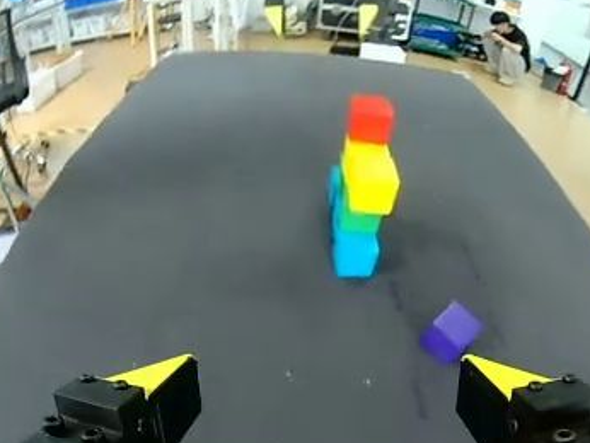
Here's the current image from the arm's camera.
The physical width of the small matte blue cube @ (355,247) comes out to 3.6 cm.
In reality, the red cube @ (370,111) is 3.2 cm wide.
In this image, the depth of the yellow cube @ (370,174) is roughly 24.8 cm.
